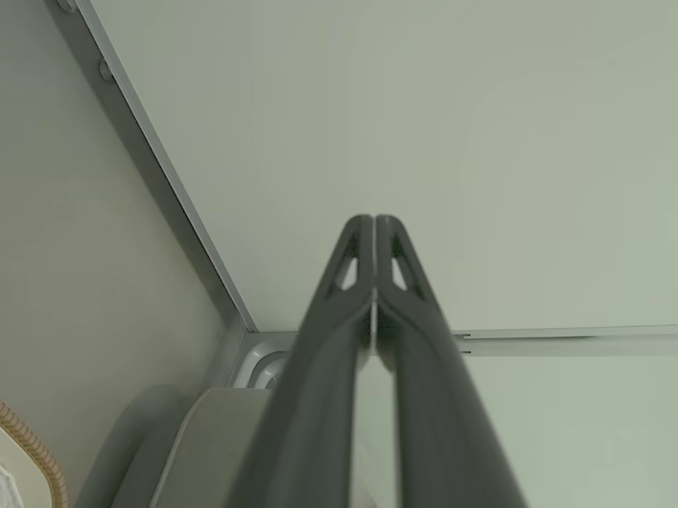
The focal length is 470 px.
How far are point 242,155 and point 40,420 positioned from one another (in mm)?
412

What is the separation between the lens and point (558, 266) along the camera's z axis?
724 millimetres

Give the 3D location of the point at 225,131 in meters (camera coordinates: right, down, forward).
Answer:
(-0.157, -0.171, 0.644)

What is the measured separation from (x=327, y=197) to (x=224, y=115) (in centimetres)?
18.8

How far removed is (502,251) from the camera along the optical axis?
2.363 ft

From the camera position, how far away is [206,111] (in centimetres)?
62.6

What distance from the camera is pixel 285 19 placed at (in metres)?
0.520

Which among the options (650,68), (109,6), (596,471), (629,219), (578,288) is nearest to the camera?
(650,68)

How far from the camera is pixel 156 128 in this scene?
66.0 cm

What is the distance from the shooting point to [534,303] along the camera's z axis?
79.2 cm

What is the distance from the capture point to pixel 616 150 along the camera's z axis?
561mm

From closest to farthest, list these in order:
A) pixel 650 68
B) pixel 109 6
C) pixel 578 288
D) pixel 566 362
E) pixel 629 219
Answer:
pixel 650 68 → pixel 109 6 → pixel 629 219 → pixel 578 288 → pixel 566 362

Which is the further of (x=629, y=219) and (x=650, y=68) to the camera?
(x=629, y=219)

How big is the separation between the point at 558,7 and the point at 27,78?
2.038ft

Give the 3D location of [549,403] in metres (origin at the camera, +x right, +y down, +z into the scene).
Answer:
(0.433, 0.306, 0.971)

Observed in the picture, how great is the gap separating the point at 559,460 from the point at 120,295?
103.8cm

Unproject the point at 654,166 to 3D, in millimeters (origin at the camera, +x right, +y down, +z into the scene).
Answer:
(405, -111, 566)

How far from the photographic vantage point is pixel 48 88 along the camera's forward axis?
58.6 centimetres

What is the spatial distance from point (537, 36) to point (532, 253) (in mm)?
342

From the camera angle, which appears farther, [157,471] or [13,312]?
[157,471]

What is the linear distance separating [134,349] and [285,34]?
520mm

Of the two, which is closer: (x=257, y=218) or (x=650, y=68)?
(x=650, y=68)

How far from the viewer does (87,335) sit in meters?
0.652
